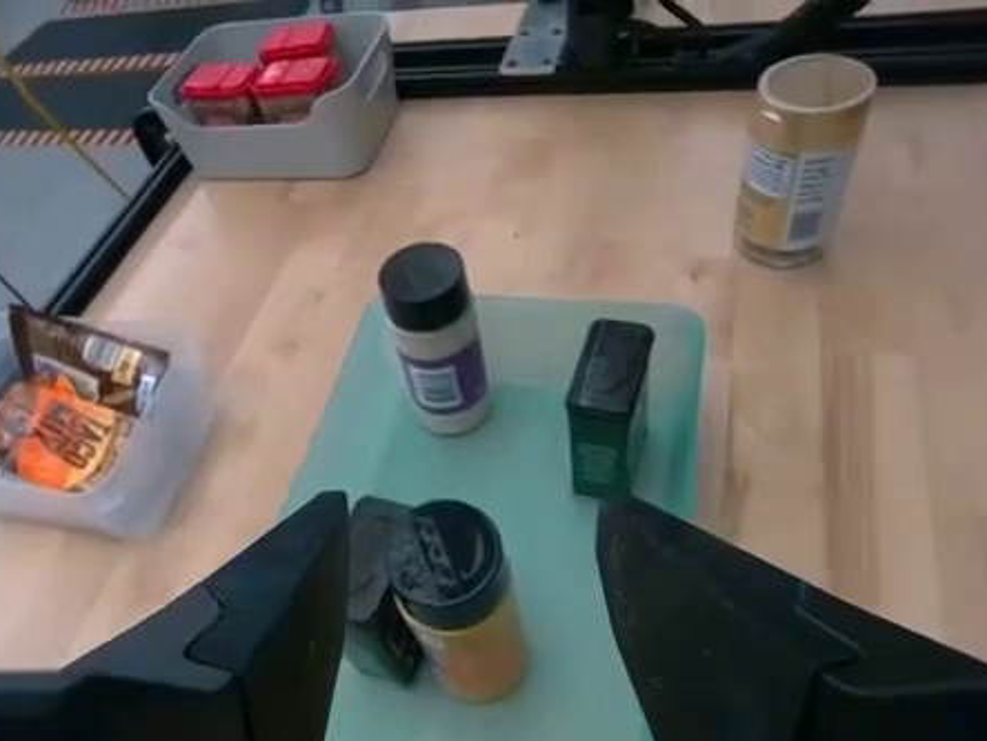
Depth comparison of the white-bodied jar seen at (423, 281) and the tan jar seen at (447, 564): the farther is the white-bodied jar.
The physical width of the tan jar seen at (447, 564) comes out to 42 millimetres.
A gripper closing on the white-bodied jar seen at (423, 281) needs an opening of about 44 millimetres.
